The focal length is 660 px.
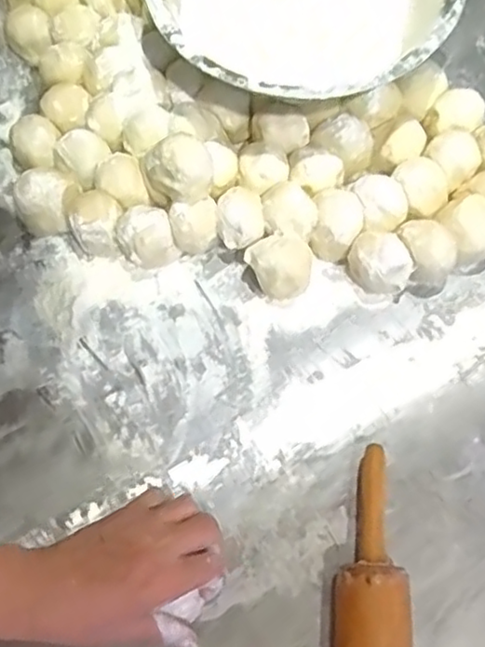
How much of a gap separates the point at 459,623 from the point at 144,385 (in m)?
0.31

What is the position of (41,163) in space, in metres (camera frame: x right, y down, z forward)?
(-0.192, -0.153, 0.625)

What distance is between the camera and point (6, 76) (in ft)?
2.33

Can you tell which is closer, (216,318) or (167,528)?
(167,528)

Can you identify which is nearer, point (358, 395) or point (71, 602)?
point (71, 602)

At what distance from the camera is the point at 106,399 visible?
1.895 ft

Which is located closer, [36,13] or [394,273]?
[394,273]

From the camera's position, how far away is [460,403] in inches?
22.60

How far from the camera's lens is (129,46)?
0.65 metres

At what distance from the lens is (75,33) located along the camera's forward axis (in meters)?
0.67

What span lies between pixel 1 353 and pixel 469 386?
416 millimetres

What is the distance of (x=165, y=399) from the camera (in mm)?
576

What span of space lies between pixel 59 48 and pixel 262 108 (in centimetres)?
22.1

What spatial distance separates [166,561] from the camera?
1.525 ft

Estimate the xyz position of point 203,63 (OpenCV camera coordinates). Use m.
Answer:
(-0.033, -0.218, 0.544)

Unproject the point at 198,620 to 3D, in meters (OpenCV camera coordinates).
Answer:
(-0.033, 0.227, 0.515)

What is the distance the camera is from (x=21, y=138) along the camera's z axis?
2.065ft

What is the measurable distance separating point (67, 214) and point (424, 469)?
1.273ft

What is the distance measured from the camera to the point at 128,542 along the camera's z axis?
1.542 ft

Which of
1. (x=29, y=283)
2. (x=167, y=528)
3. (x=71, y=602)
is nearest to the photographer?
(x=71, y=602)

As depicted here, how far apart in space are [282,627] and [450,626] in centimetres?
12.8

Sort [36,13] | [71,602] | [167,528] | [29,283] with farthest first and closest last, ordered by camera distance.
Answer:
1. [36,13]
2. [29,283]
3. [167,528]
4. [71,602]

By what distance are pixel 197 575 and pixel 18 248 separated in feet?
1.14
